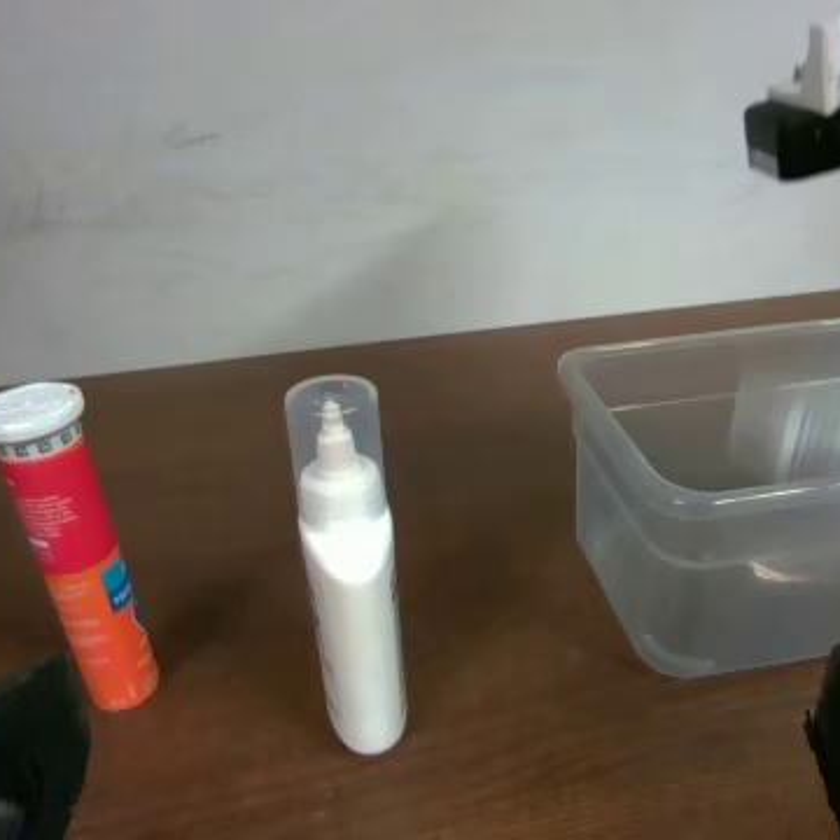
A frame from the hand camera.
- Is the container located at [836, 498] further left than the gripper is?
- No
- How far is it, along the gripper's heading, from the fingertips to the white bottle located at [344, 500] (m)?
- For the fingertips to be even with the white bottle located at [344, 500], the arm must advance 0.133 meters.
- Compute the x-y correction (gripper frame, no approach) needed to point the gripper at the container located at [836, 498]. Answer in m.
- To center the container located at [836, 498] on the tool axis, the gripper moves 0.134 meters right and 0.069 meters down.
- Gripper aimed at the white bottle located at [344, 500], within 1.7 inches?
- No
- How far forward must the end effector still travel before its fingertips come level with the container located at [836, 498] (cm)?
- For the fingertips to be even with the container located at [836, 498], the arm must advance 15.7 centimeters.
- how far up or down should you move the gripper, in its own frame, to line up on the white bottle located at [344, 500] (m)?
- For the arm to point straight at the white bottle located at [344, 500], its up/down shift in gripper coordinates is 0.055 meters down.
